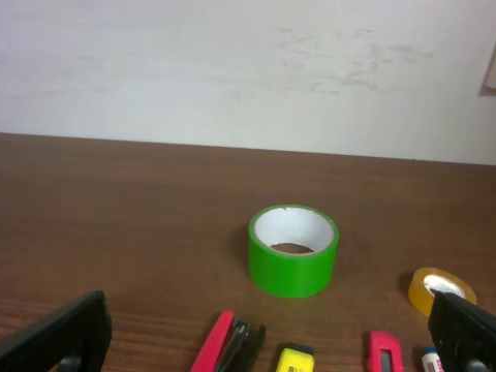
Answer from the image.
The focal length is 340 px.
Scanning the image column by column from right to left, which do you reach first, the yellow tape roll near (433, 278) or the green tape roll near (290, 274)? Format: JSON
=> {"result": "the yellow tape roll"}
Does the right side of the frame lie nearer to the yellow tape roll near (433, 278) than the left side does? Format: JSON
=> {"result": "yes"}
